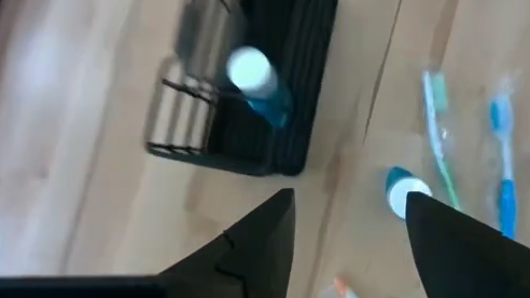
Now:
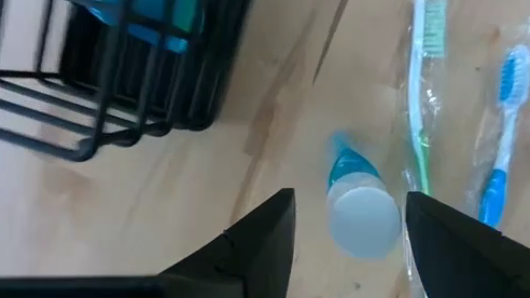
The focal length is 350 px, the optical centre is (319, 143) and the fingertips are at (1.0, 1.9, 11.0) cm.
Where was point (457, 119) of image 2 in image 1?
[468, 149]
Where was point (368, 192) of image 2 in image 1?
[408, 183]
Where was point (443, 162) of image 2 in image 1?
[463, 178]
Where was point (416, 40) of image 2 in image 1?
[429, 99]
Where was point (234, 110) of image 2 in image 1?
[313, 161]
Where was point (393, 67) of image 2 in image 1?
[417, 120]
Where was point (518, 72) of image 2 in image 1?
[502, 110]
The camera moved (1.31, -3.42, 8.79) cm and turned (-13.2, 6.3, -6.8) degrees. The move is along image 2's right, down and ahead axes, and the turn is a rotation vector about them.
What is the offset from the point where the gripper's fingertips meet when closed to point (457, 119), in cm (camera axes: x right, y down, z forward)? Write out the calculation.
Same point in image 1: (468, 149)
Lens distortion: small
Corrected for the turn = (468, 149) rotated by (13.2, -6.3, 6.8) degrees = (429, 84)
Shift in y = 84 − 119 = -35 px
Pixels from centre = 84 − 143 = -59 px
Depth = (focal length × move down − pixels from centre × move ahead) / shift = (350 × (-3.42) − (-59) × 8.79) / (-35) = (-1197 − (-518.61)) / (-35) = -678.39 / (-35) = 19.4 cm
Right of the camera = (x − centre x) × depth / focal length = (457 − 319) × 19.4 / 350 = 7.6 cm
Down from the camera = (y − centre y) × depth / focal length = (119 − 143) × 19.4 / 350 = -1.3 cm
Offset = (right, down, depth) − fingertips = (7.6, -1.3, 19.4) − (1.0, 1.9, 11.0) = (6.6, -3.2, 8.4) cm
Would closing now pinch that exact spot? no
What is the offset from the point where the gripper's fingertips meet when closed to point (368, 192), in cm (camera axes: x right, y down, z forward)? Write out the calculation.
Same point in image 1: (408, 183)
Lens distortion: small
Corrected for the turn = (408, 183) rotated by (13.2, -6.3, 6.8) degrees = (367, 110)
Shift in y = 110 − 192 = -82 px
Pixels from centre = 110 − 143 = -33 px
Depth = (focal length × move down − pixels from centre × move ahead) / shift = (350 × (-3.42) − (-33) × 8.79) / (-82) = (-1197 − (-290.07)) / (-82) = -906.93 / (-82) = 11.1 cm
Right of the camera = (x − centre x) × depth / focal length = (368 − 319) × 11.1 / 350 = 1.6 cm
Down from the camera = (y − centre y) × depth / focal length = (192 − 143) × 11.1 / 350 = 1.6 cm
Offset = (right, down, depth) − fingertips = (1.6, 1.6, 11.1) − (1.0, 1.9, 11.0) = (0.6, -0.3, 0.1) cm
Would closing now pinch that exact spot? yes
